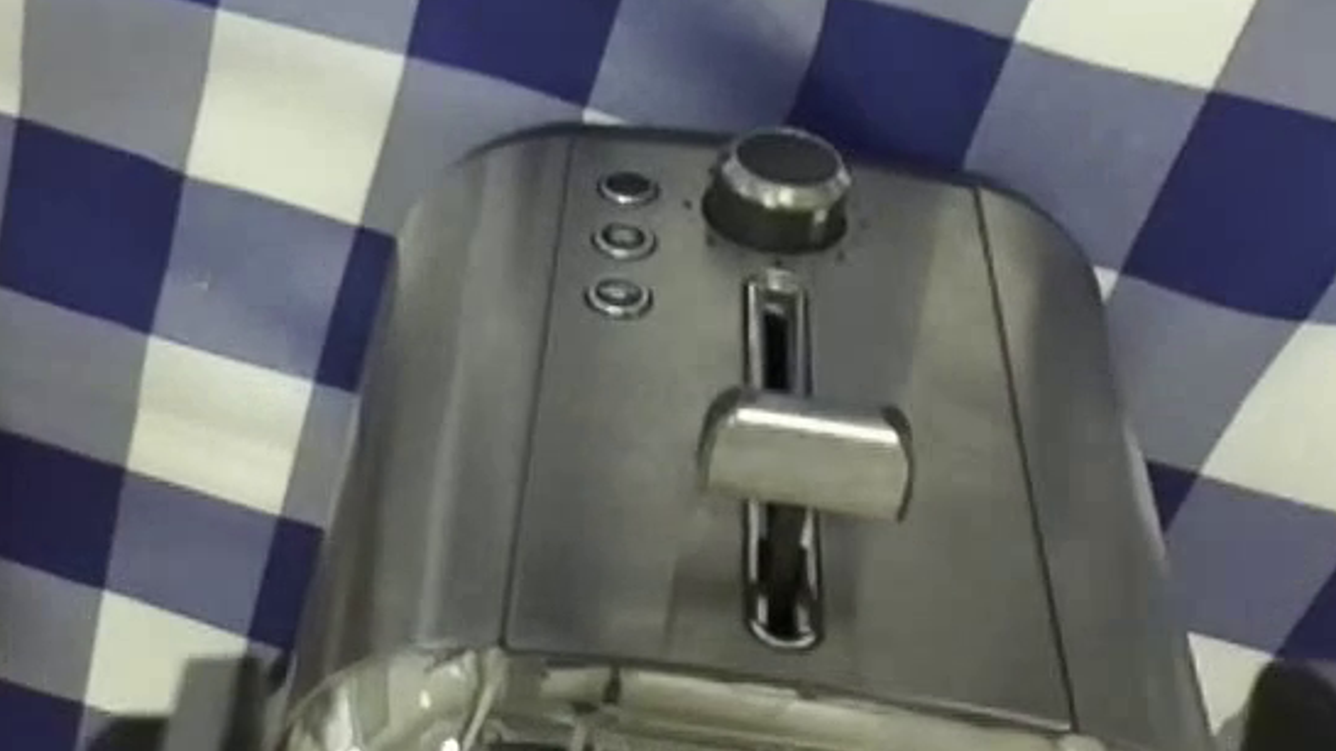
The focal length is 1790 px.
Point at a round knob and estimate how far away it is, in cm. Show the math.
Location: (779, 187)
Edge pixels: (716, 170), (839, 211)
Size in the image = √((839 - 716)² + (211 - 170)²) = 130 px
Real size ≈ 2.3 cm
Distance = focal length · real size / size in the image = 1790 · 2.3 / 130 = 31.7 cm
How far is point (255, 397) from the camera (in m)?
0.44
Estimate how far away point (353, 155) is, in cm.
39.4
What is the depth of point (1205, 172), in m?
0.37
